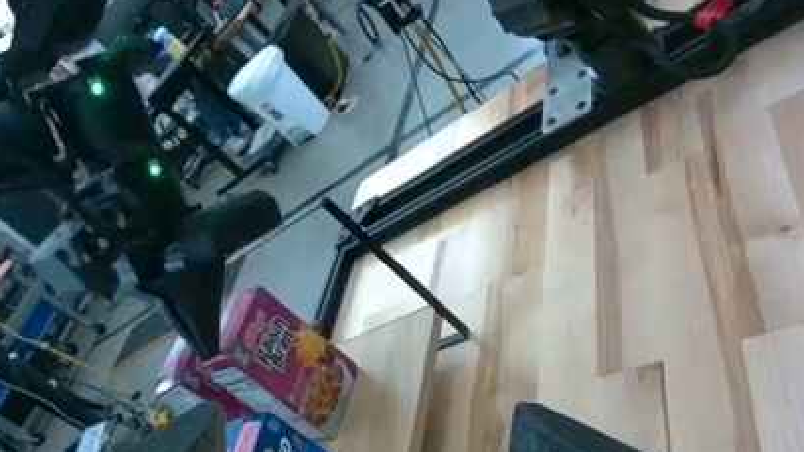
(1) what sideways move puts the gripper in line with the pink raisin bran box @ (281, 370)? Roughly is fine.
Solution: 4 centimeters left
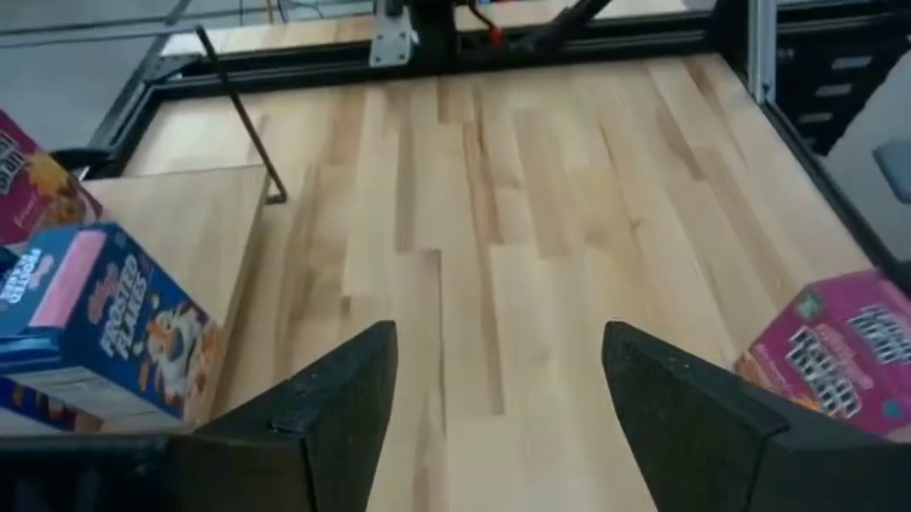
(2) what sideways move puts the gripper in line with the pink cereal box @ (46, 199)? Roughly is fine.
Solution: 34 centimeters left
